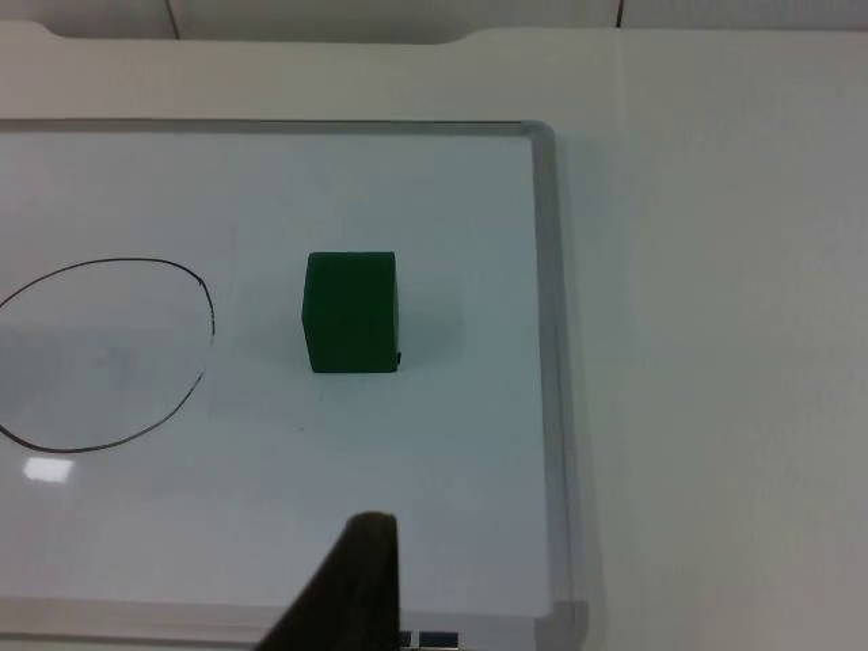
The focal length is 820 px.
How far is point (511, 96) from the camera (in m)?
0.639
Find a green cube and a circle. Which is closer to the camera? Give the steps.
Green cube: pixel (351, 311), depth ≈ 43.0 cm
Circle: pixel (109, 354), depth ≈ 48.5 cm
Compare the depths: 43.0 < 48.5
Closer to the camera: green cube
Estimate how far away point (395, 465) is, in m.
0.431
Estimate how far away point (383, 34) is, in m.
0.732
